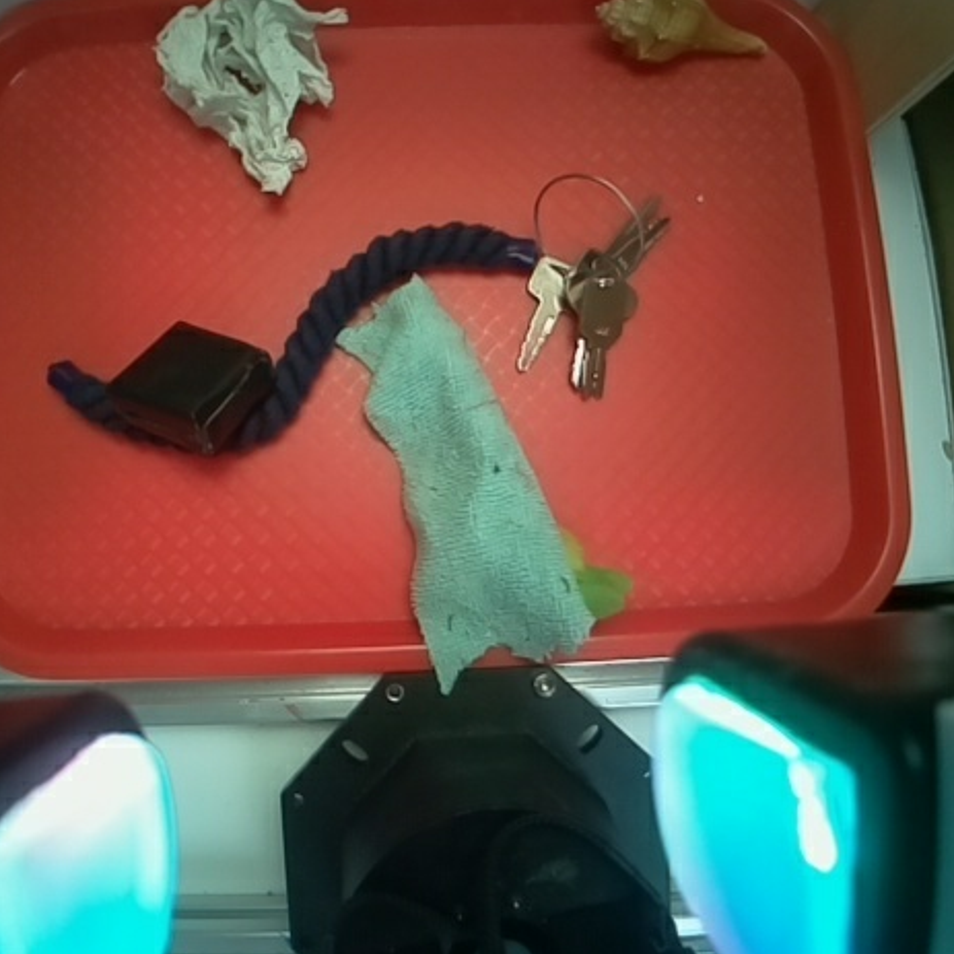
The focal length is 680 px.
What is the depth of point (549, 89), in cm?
30.0
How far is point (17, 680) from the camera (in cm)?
27.9
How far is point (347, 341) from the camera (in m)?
0.285
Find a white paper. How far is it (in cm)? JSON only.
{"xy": [237, 56], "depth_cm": 28.2}
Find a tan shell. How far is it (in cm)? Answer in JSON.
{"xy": [660, 25], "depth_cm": 27.9}
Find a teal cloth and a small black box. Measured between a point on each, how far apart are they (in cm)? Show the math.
Teal cloth: pixel (495, 577), depth ~ 24.5 cm
Small black box: pixel (196, 382), depth ~ 24.9 cm
Offset across the image ~ 13.0 cm
Depth offset = 24.9 - 24.5 = 0.4 cm
Straight-line distance = sqrt(offset across the image**2 + depth offset**2) = sqrt(13.0**2 + 0.4**2) = 13.0 cm
